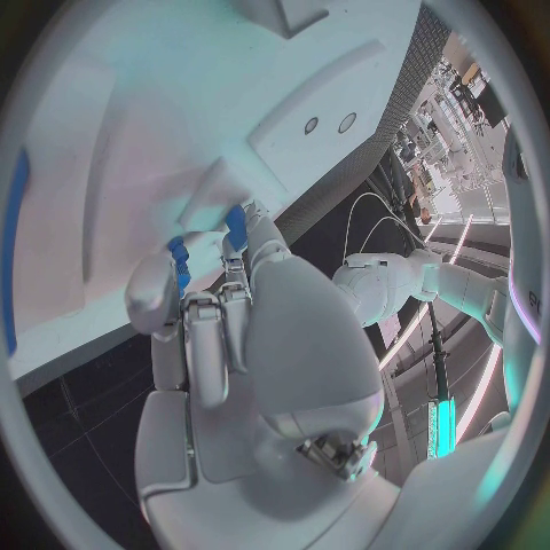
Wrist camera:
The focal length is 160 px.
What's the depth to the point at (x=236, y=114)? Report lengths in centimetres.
Approximately 6.1 centimetres.
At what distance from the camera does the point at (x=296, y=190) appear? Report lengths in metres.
Around 0.179 metres.
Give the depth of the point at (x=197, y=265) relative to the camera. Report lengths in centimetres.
Maybe 18.7 centimetres.
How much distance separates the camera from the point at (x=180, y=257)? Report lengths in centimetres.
I'd say 11.2 centimetres.
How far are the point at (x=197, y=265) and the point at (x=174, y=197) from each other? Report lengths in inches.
4.6 inches or so.
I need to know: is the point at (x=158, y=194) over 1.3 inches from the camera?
yes
